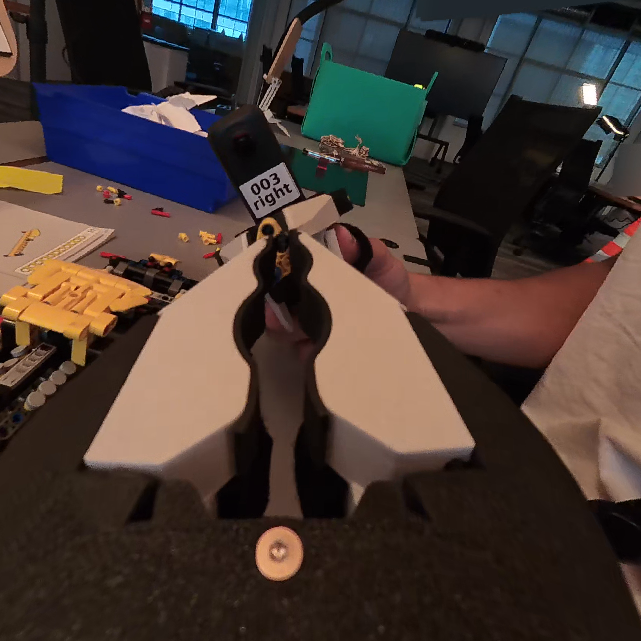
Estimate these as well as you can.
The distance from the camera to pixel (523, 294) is 0.35 metres.
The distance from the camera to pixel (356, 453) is 0.07 metres.
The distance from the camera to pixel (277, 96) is 3.33 metres.
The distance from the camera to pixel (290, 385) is 0.31 metres.
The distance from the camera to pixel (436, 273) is 1.27 metres.
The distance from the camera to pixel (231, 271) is 0.11 metres.
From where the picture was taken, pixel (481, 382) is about 0.08 metres away.
